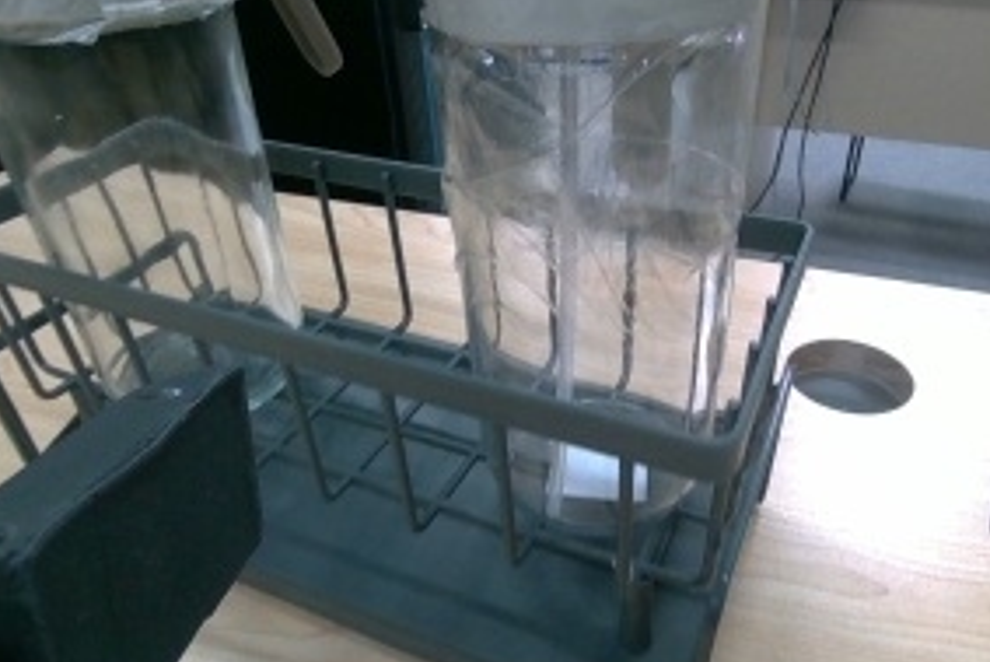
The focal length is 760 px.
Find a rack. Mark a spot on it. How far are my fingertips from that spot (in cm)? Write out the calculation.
Where the fingertips would meet: at (621, 380), depth ≈ 11.2 cm
Rack: at (564, 614), depth ≈ 19.5 cm
Forward = object depth - fingertip depth = 19.5 - 11.2 = 8.3 cm
Right of the fingertips ≈ -0.8 cm
Down from the fingertips ≈ 6.5 cm
Straight-line distance = √(forward² + right² + down²) = √(8.3² + (-0.8)² + 6.5²) = 10.6 cm
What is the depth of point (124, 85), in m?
0.16
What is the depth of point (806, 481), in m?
0.26
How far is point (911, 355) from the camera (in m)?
0.32
